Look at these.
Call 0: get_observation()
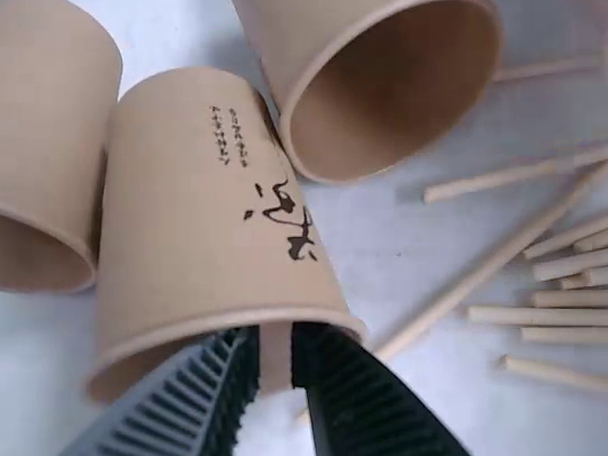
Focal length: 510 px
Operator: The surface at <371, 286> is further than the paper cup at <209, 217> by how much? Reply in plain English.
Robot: Just about 59 mm.
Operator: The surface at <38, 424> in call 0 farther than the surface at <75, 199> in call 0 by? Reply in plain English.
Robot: The gap is 24 mm.
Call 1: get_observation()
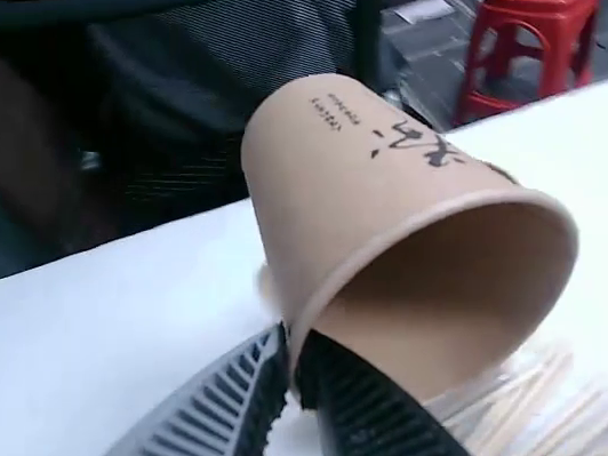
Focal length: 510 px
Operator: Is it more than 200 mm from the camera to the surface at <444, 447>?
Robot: no
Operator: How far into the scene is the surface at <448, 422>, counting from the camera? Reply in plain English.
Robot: Looks like 353 mm.
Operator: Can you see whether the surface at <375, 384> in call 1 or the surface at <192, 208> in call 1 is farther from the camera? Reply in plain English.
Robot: I'd go with the surface at <192, 208> in call 1.
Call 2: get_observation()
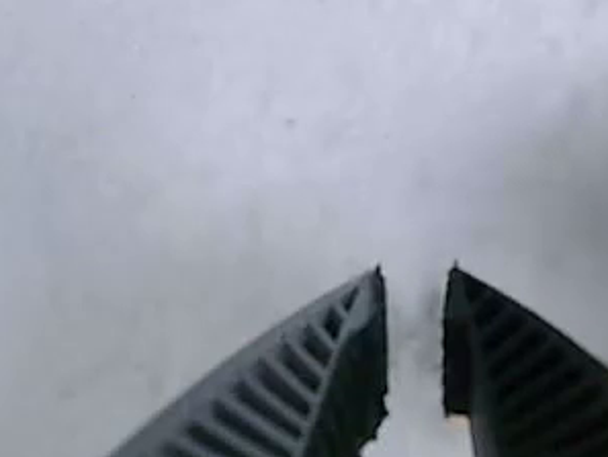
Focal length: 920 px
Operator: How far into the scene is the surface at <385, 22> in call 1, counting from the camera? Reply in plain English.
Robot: I'd estimate 2047 mm.
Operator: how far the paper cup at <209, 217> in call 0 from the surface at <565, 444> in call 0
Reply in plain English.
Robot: It comes to 127 mm.
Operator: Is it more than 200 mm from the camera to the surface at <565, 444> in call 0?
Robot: no
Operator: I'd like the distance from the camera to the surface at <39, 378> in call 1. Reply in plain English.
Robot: 451 mm, roughly.
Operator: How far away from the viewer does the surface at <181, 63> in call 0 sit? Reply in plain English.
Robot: About 215 mm from the camera.
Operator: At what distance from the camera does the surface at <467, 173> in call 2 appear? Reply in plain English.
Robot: The camera is 209 mm from the surface at <467, 173> in call 2.
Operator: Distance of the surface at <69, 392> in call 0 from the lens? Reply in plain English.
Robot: It's roughly 172 mm from the lens.
